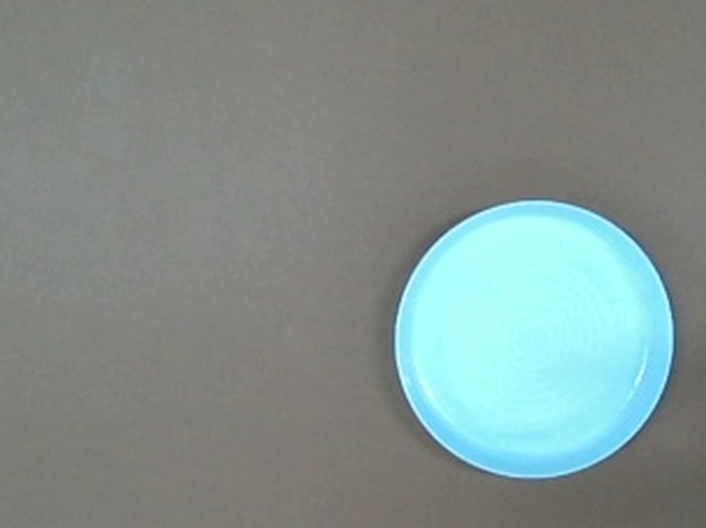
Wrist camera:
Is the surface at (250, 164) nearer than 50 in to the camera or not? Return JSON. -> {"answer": true}
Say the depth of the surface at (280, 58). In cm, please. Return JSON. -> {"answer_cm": 62.0}
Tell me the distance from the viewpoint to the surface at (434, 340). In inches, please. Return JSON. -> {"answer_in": 23.8}
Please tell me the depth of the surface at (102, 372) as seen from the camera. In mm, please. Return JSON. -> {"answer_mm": 629}
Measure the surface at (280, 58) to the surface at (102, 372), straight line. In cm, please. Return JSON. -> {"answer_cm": 24.4}
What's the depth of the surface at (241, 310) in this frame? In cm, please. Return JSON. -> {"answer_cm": 62.2}
